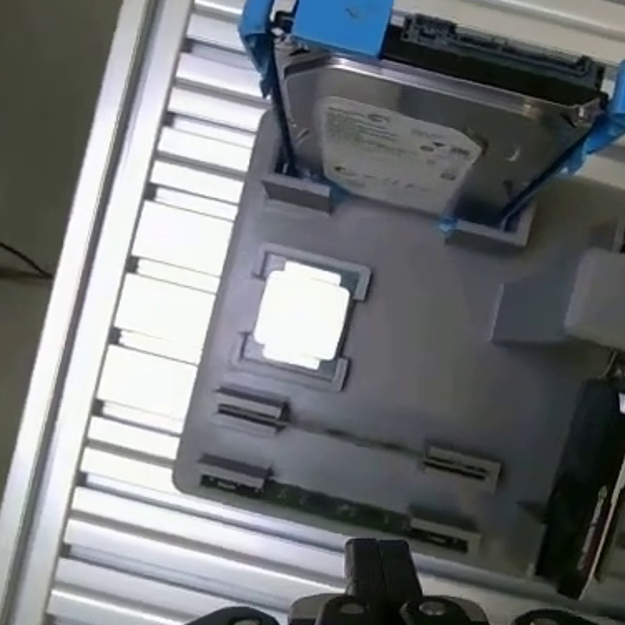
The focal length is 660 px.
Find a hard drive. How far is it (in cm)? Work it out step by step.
Location: (431, 117)
Edges: (258, 67), (587, 154)
Apparent size = √((587 − 258)² + (154 − 67)²) = 340 px
True size ≈ 10.9 cm
Distance = focal length × true size ÷ apparent size = 660 × 10.9 ÷ 340 = 21.2 cm
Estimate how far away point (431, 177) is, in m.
0.270
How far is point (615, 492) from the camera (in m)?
0.265
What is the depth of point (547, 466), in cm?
33.7
